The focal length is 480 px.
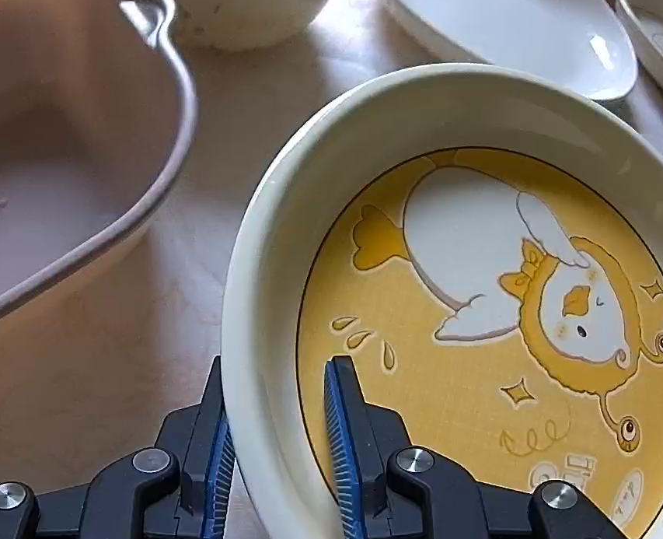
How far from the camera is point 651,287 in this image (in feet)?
0.56

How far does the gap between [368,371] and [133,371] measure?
0.269 feet

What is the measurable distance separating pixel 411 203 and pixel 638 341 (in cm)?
10.7

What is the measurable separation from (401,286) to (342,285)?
0.062 feet

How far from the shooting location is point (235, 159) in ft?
0.64

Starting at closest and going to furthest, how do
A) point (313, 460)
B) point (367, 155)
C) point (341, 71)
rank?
point (313, 460)
point (367, 155)
point (341, 71)

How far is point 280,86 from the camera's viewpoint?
21.3 cm

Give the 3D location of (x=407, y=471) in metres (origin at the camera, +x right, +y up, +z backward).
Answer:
(0.013, -0.034, -0.076)

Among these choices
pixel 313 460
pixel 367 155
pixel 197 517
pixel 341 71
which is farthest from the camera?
pixel 341 71

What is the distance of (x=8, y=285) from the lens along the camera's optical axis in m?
0.15

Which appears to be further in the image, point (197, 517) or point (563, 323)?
point (563, 323)

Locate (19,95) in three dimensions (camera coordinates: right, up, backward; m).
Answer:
(-0.139, 0.079, -0.173)

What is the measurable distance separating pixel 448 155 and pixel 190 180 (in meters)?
0.10

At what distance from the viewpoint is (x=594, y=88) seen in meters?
0.26

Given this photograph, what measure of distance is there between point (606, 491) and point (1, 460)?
0.21m

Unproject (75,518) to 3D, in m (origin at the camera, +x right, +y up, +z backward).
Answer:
(-0.042, -0.043, -0.065)

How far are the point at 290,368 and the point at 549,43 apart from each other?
0.28 m

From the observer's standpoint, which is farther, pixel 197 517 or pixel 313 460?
pixel 313 460

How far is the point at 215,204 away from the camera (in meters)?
0.18

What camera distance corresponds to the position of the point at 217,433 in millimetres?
88

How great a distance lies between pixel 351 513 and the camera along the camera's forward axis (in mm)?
74

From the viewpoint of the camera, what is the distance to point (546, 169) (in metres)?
0.18
